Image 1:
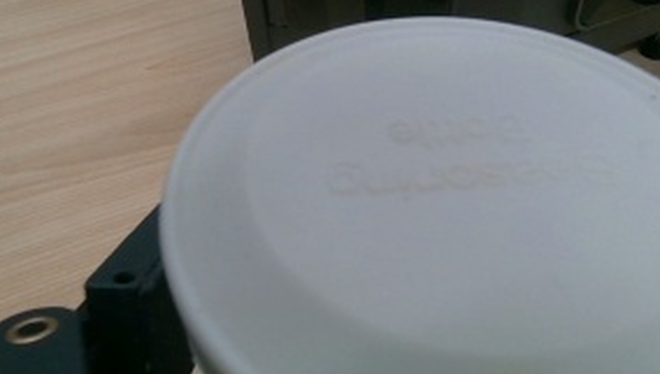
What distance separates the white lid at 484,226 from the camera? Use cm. 7.4
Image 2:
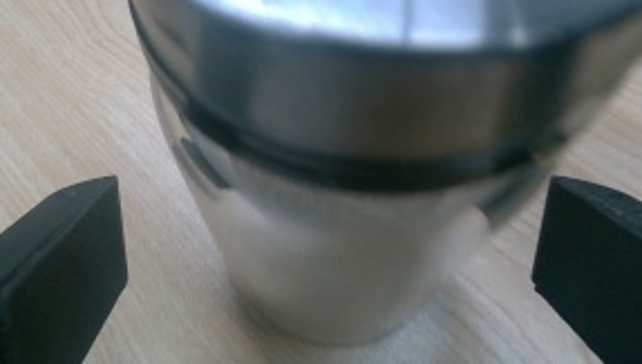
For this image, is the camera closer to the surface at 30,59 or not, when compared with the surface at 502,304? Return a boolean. False
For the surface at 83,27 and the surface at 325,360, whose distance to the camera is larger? surface at 83,27
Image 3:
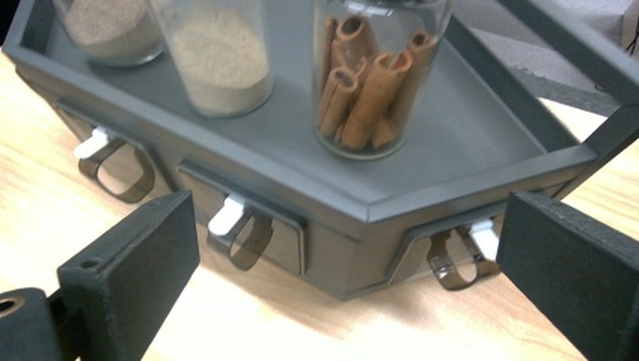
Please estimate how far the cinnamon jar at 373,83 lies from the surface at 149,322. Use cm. 12.2
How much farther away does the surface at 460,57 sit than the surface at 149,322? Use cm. 16.0
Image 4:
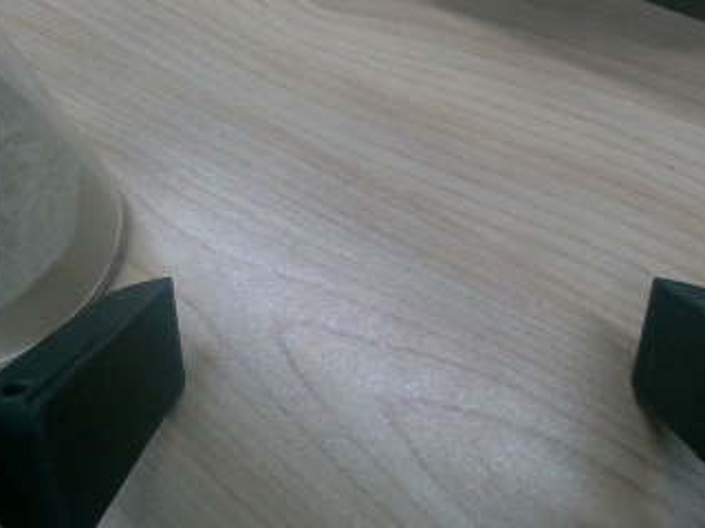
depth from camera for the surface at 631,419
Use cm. 8.3
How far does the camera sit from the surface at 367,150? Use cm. 11.2
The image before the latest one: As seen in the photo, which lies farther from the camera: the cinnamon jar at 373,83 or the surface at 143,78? surface at 143,78
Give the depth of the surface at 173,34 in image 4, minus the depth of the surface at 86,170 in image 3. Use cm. -6.8
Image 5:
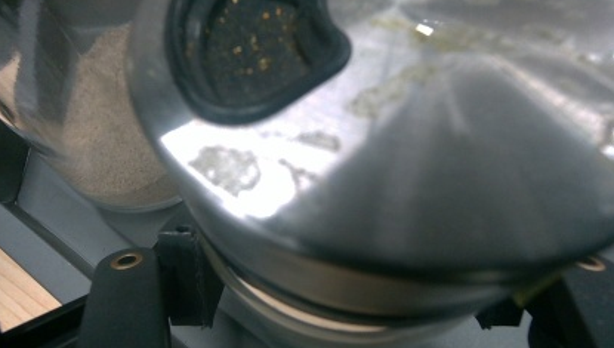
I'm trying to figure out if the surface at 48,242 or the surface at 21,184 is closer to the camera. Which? surface at 48,242
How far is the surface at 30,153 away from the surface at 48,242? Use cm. 5.9
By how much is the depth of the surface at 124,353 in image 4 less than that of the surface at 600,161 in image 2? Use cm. 7.7
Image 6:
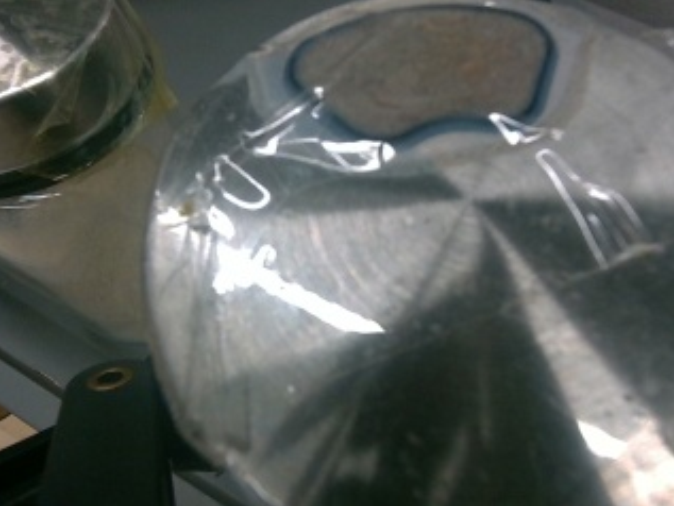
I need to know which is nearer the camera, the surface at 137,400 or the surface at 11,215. surface at 137,400
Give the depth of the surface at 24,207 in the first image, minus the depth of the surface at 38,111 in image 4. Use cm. 22.0
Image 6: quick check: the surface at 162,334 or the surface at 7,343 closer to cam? surface at 162,334
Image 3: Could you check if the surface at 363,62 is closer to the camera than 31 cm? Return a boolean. True
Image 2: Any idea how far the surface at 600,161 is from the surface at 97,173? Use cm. 14.3
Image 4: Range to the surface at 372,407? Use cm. 8.5
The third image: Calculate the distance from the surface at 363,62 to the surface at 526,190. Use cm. 9.9
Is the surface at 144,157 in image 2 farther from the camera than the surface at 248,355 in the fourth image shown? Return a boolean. True
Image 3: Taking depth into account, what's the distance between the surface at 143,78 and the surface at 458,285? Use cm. 24.3
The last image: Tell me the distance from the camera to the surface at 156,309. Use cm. 11.5
